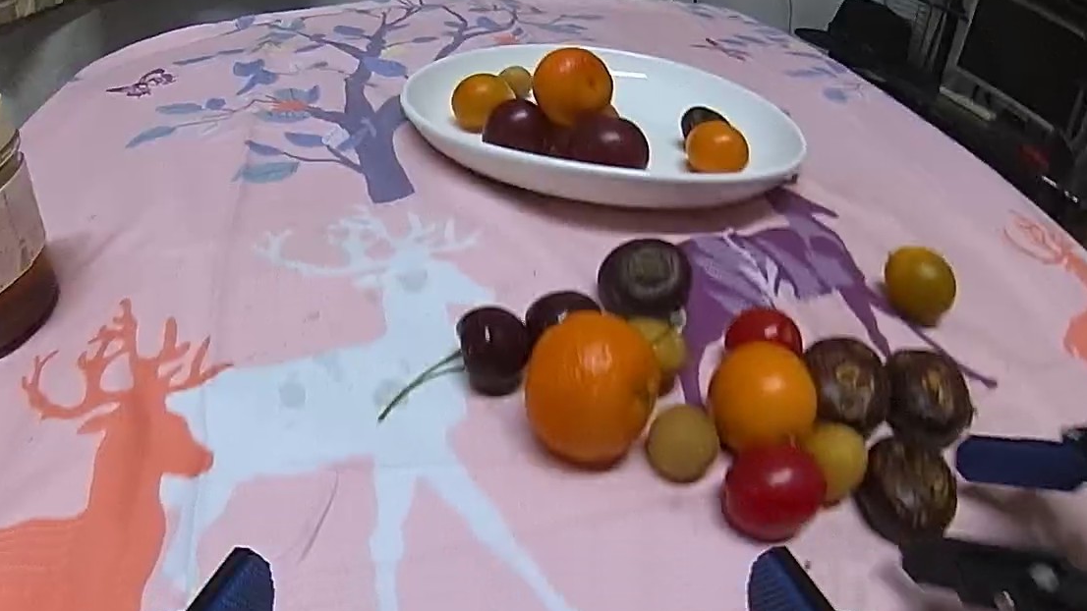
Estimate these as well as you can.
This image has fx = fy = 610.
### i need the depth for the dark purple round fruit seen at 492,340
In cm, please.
20.3 centimetres.

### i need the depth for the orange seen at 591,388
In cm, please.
17.1 centimetres.

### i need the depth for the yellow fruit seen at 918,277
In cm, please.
24.5 centimetres.

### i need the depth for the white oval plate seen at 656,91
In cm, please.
41.7 centimetres.

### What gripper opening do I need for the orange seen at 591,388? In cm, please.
4.0 centimetres.

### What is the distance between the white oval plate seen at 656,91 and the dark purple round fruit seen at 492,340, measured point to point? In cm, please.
32.4 centimetres.

